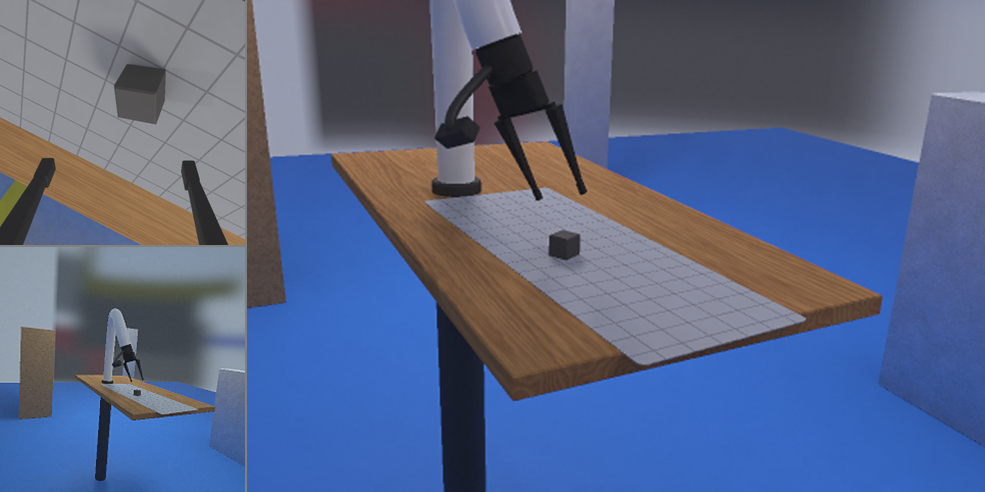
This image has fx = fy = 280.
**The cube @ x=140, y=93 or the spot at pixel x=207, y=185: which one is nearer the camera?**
cube @ x=140, y=93

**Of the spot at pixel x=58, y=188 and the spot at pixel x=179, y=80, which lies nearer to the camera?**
spot at pixel x=179, y=80

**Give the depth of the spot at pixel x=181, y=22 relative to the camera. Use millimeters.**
182

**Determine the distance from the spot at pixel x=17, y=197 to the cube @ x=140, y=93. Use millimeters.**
1421

